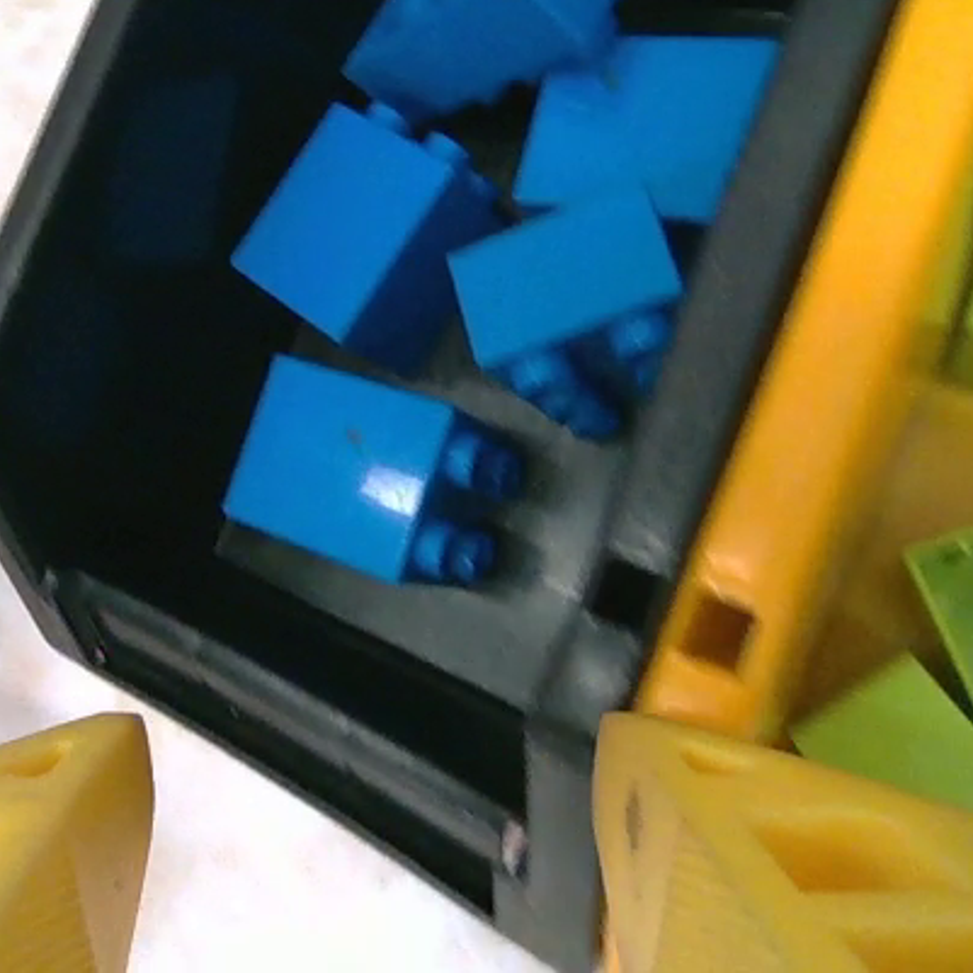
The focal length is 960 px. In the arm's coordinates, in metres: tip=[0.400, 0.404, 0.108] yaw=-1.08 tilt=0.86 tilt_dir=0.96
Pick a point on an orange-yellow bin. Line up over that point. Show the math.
Orange-yellow bin: at (828, 343)
Spot straight below the gripper: (606, 727)
Offset right in the picture ≈ 0.045 m
Offset up in the picture ≈ 0.039 m
Picture right, in the arm's axes = (cos(yaw), sin(yaw)) = (cos(-1.08), sin(-1.08)) = (0.471, -0.882)
Picture up, in the arm's axes = (-sin(yaw), cos(yaw)) = (0.882, 0.471)
Move = offset right × picture right + offset up × picture up = 0.045 × (0.471, -0.882) + 0.039 × (0.882, 0.471) = (0.056, -0.021) m
Target = tip + move = (0.400, 0.404) + (0.056, -0.021) = (0.456, 0.383) m
Length of the move = √(0.056² + (-0.021)²) = 0.060 m
Lined up to begin with (within 0.02 m)? 0.060 ≥ 0.02, so no
